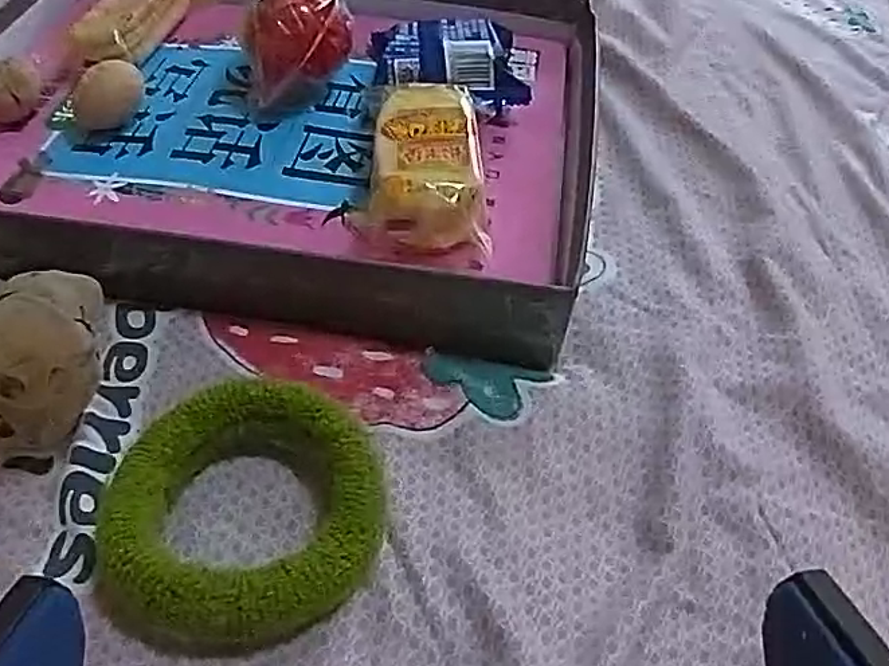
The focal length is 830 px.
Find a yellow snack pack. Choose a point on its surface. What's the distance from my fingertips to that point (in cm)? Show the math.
Where the fingertips would meet: at (435, 570), depth ≈ 12.9 cm
Yellow snack pack: at (425, 171), depth ≈ 29.4 cm
Ahead = object depth − fingertip depth = 29.4 − 12.9 = 16.5 cm
Right of the fingertips ≈ -0.2 cm
Down from the fingertips ≈ -9.8 cm
Total distance = √(ahead² + right² + down²) = √(16.5² + (-0.2)² + (-9.8)²) = 19.2 cm
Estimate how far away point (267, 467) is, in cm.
23.2
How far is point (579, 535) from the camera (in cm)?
22.3
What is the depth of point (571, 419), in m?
0.26
